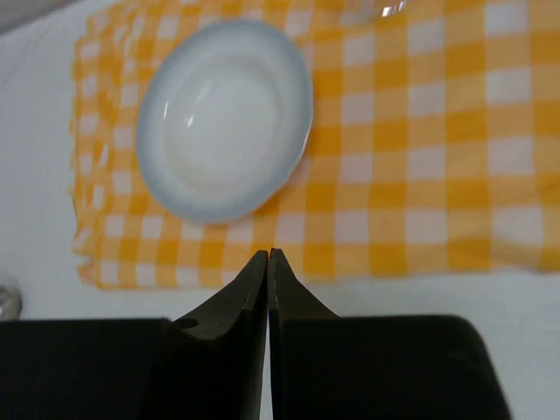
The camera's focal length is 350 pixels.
[INFO] TCP lateral offset to the cloth at column 426, row 172: 4.3 inches to the right
[INFO] the plate at column 226, row 113 left-right relation to gripper: left
[INFO] approach-axis distance from the fingertips to the cloth at column 426, row 172: 3.8 inches
